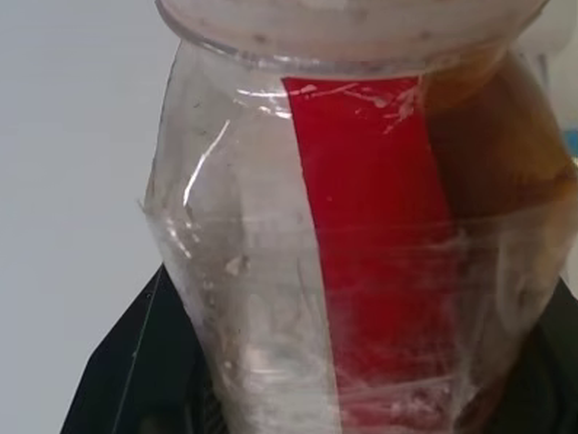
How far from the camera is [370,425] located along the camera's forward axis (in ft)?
0.228

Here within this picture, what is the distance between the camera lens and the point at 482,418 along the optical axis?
2.94 inches

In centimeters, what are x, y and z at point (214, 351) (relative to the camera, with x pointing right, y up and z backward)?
(-0.9, -1.6, -6.9)

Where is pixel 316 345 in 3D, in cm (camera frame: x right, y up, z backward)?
(0.3, -1.4, -6.5)

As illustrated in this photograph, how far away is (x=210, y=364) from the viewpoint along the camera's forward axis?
2.73 inches

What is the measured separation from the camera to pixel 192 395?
0.064 meters

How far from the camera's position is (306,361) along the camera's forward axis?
0.217 ft

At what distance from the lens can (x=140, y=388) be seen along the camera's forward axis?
62 mm

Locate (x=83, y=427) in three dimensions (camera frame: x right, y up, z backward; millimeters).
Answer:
(-21, -22, -61)

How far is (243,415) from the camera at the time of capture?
7.2 centimetres

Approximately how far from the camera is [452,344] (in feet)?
0.211

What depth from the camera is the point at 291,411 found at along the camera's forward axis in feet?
0.229
